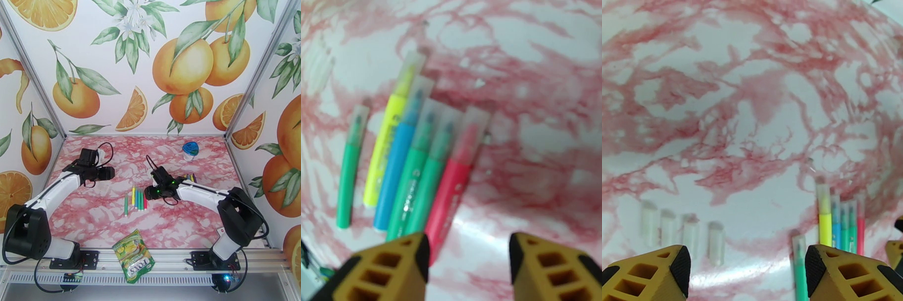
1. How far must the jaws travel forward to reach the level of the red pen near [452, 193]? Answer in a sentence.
Projected onto the approach axis, the distance from the fingertips to the red pen near [452, 193] comes to 4.5 cm.
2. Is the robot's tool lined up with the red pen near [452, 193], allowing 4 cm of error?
yep
